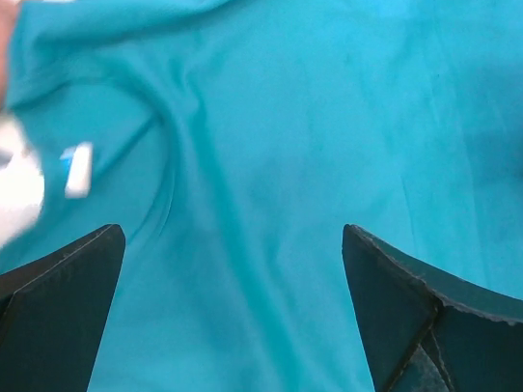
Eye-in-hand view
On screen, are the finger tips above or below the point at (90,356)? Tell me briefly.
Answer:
The finger tips appear above the point at (90,356) in the picture.
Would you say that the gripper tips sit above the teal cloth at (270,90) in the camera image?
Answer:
No.
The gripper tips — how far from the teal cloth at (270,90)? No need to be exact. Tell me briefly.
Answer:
It's 15 cm.
